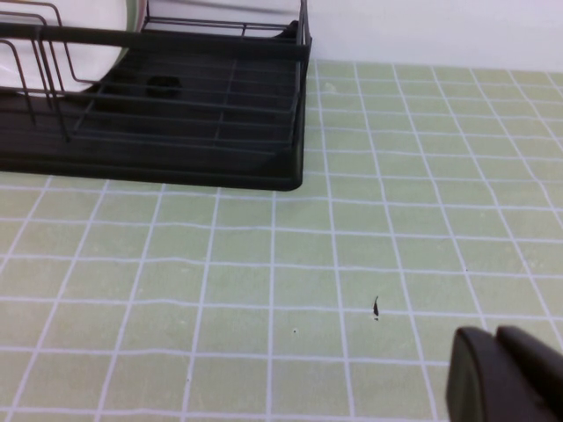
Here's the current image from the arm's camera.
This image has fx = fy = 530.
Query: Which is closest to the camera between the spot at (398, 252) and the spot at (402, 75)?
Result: the spot at (398, 252)
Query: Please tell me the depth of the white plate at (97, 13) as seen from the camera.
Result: 51.6cm
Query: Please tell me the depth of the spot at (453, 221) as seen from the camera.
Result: 42.7cm
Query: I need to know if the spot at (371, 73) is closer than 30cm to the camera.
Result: no
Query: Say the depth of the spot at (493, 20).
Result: 59.6cm
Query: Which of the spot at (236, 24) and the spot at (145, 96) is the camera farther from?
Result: the spot at (236, 24)
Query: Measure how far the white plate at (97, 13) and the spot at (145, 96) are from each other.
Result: 9.1cm
